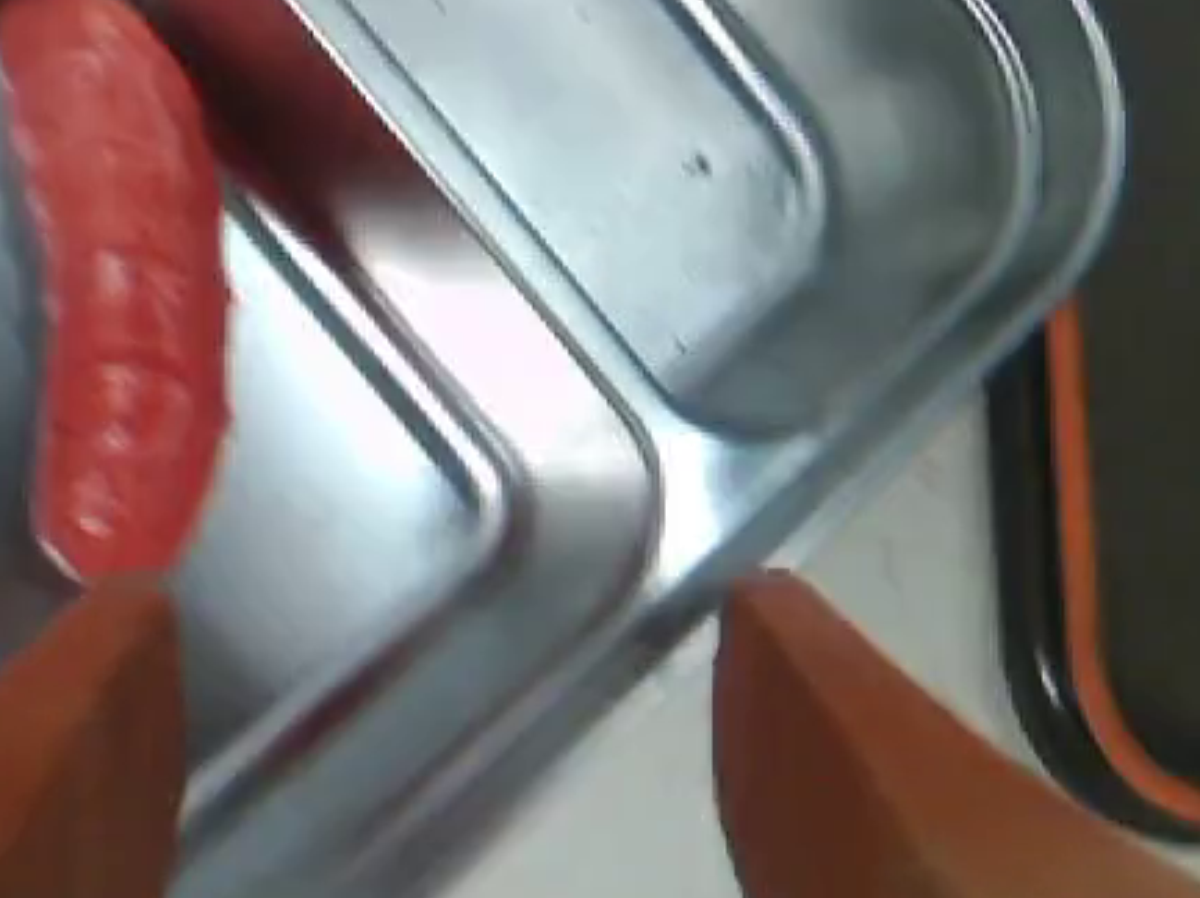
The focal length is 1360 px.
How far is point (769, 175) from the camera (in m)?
0.253
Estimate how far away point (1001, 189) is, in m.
0.214
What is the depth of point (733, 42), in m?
0.253
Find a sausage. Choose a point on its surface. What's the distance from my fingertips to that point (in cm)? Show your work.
Where the fingertips would meet: pixel (450, 679), depth ≈ 12.0 cm
Sausage: pixel (117, 170), depth ≈ 19.6 cm
Ahead = object depth − fingertip depth = 19.6 − 12.0 = 7.6 cm
Right of the fingertips ≈ -4.7 cm
Down from the fingertips ≈ -5.3 cm
Total distance = √(ahead² + right² + down²) = √(7.6² + (-4.7)² + (-5.3)²) = 10.4 cm
